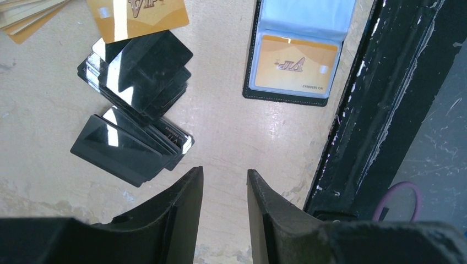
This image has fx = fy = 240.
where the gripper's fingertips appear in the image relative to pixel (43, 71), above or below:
below
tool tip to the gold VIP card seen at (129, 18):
18.4 cm
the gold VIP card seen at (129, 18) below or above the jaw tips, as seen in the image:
above
